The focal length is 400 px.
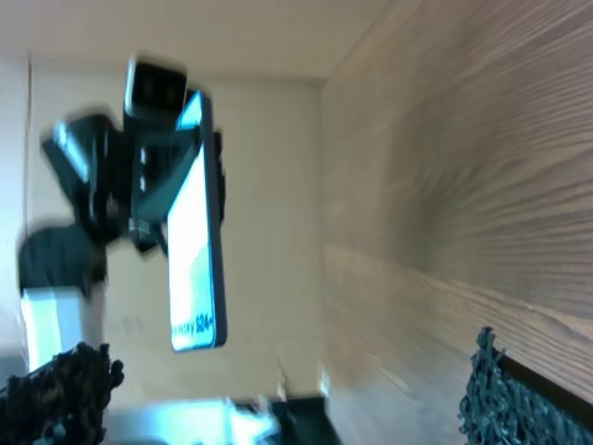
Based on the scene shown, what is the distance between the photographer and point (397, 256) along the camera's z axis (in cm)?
56.6

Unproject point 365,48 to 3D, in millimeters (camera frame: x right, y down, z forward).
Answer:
(112, -284, 655)

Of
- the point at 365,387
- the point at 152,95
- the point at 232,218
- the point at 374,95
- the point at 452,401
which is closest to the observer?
the point at 152,95

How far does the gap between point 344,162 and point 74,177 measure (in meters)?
0.528

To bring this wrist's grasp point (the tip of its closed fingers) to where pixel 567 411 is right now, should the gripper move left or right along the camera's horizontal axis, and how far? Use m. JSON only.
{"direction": "right", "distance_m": 0.045}

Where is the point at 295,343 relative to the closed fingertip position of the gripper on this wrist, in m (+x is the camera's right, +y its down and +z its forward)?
(-0.001, 0.257, 0.878)

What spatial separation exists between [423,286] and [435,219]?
89 millimetres

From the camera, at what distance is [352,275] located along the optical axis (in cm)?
75.8

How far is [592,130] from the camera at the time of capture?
265 mm

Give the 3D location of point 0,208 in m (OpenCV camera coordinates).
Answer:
(-0.630, -0.030, 0.840)

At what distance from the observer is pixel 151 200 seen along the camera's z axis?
261mm

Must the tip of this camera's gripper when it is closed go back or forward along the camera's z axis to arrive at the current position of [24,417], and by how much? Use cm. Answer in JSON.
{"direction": "back", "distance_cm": 3.0}

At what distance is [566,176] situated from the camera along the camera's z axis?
0.937 feet

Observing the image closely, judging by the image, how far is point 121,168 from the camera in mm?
296

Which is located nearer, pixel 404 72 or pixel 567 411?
pixel 567 411

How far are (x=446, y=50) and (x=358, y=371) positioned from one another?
1.808ft

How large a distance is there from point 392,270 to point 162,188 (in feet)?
1.334

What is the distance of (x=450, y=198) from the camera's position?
432 millimetres

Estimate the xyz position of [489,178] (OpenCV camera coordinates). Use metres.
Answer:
(0.177, -0.040, 0.368)

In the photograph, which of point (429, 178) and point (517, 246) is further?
point (429, 178)

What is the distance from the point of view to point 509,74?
33.6cm

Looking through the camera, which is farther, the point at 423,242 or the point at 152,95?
the point at 423,242

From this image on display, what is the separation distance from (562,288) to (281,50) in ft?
2.179

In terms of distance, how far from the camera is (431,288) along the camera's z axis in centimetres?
47.7

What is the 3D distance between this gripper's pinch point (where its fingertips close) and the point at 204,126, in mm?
184

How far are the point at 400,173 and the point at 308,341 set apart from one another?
1.881 ft

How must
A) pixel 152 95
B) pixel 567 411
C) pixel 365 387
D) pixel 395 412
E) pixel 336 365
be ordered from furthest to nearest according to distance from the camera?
1. pixel 336 365
2. pixel 365 387
3. pixel 395 412
4. pixel 152 95
5. pixel 567 411
